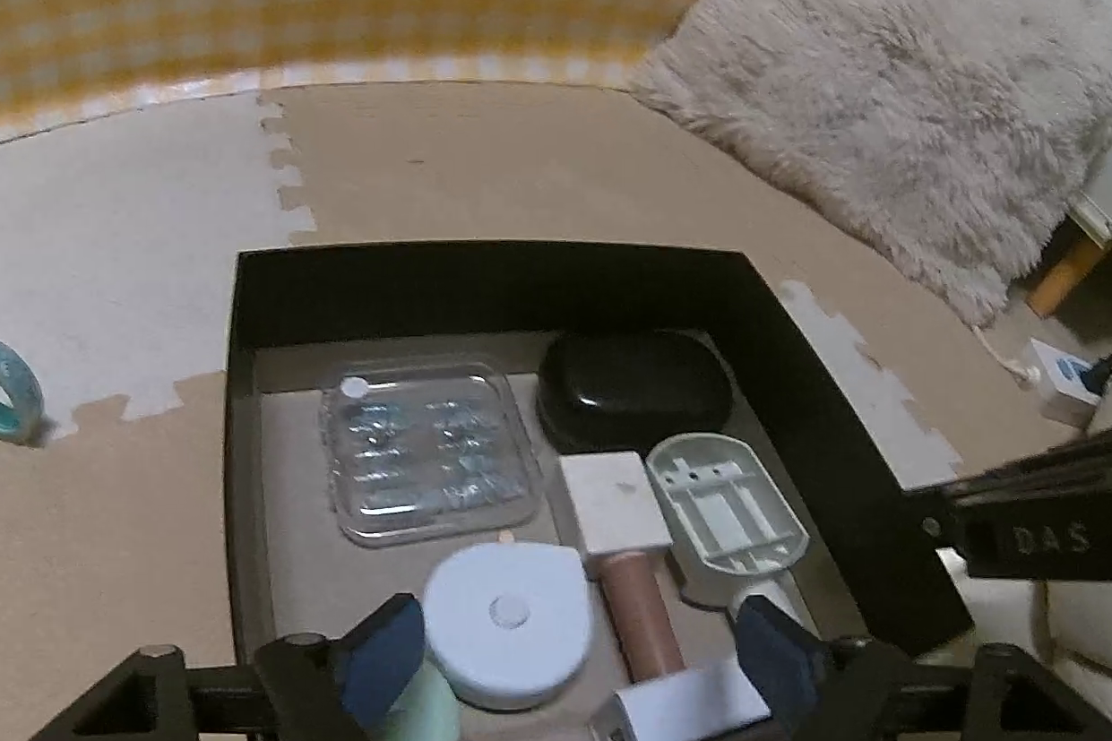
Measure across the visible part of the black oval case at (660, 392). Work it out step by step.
Physical size ~ 8.0 cm
Opposite edges: (537, 396), (733, 390)
Size in pixels = sqrt((733 - 537)**2 + (396 - 390)**2) = 196 px
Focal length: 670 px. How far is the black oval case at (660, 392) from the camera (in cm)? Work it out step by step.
Distance from the camera = focal length * physical size / size in pixels = 670 * 8.0 / 196 = 27.3 cm
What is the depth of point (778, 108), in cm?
45.0
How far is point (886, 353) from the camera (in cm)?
38.3
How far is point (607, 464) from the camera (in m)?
0.236
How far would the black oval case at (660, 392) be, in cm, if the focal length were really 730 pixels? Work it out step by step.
Distance from the camera = focal length * physical size / size in pixels = 730 * 8.0 / 196 = 29.8 cm
